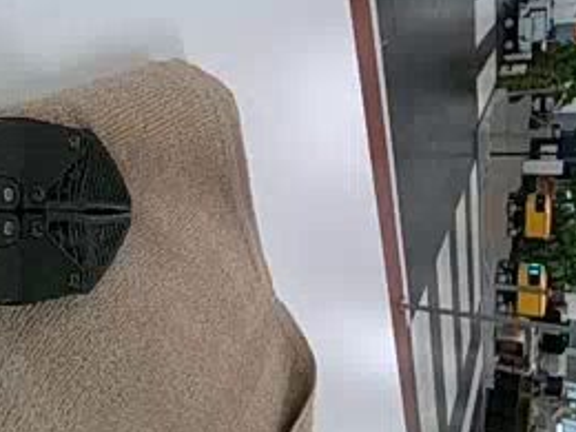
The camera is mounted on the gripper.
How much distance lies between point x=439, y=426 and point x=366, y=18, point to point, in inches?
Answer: The vector from point x=439, y=426 to point x=366, y=18 has a length of 141.5 inches.
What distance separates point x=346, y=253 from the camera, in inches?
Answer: Point x=346, y=253 lies at roughly 15.6 inches from the camera.
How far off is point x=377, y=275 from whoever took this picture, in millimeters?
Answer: The distance from the camera to point x=377, y=275 is 455 millimeters.
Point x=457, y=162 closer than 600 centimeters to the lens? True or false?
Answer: true
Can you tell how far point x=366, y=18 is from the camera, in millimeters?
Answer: The distance between the lens and point x=366, y=18 is 2453 millimeters.
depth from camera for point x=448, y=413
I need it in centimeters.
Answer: Along the camera's viewing axis, point x=448, y=413 is 460.3 centimeters out.
